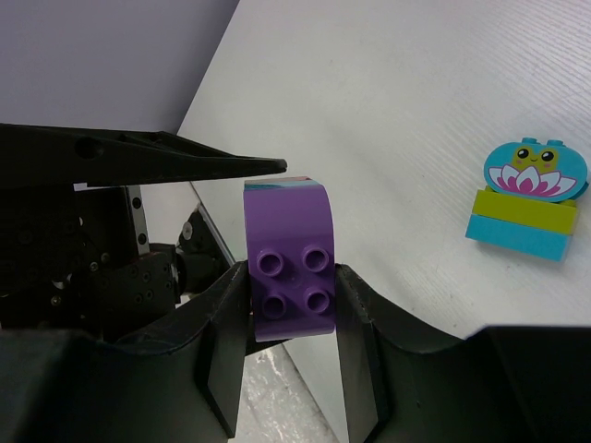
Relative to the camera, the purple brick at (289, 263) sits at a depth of 0.132 m.
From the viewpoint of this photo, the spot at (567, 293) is 0.261 m away.
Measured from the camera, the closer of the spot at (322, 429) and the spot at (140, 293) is the spot at (140, 293).
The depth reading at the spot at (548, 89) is 0.272 m.
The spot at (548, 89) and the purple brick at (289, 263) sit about 0.266 m from each other.
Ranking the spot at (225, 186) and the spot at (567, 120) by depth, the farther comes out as the spot at (225, 186).
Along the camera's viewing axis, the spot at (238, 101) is 0.525 m out.
